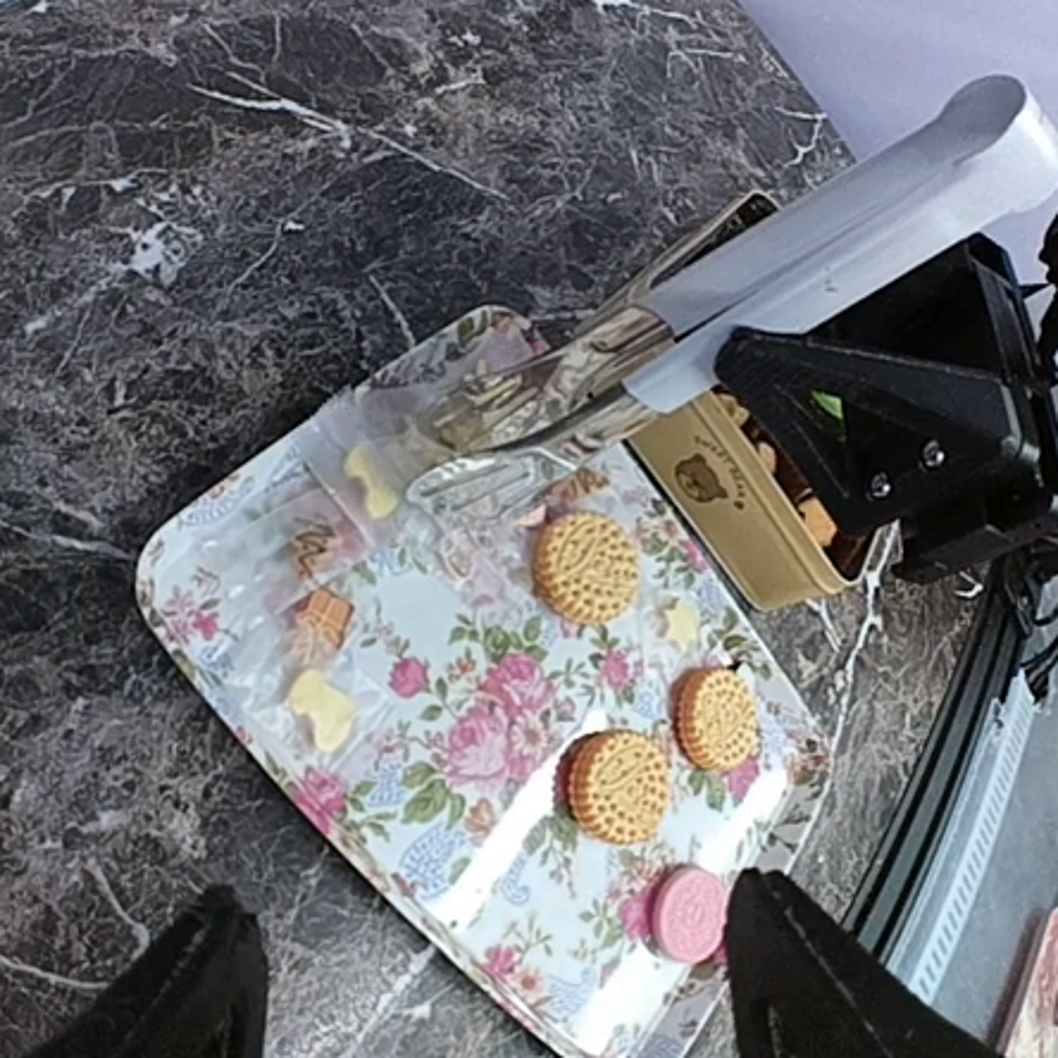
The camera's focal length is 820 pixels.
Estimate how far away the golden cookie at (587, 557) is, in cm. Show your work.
Actual span ~ 4.7 cm
Edge pixels: (587, 513), (587, 623)
Span in pixels = 623 - 513 = 110 px
Depth = focal length * actual span / span in pixels = 820 * 4.7 / 110 = 35.0 cm
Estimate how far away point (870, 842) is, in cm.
40.8
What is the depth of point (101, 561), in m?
0.247
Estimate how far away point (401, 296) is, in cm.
34.8
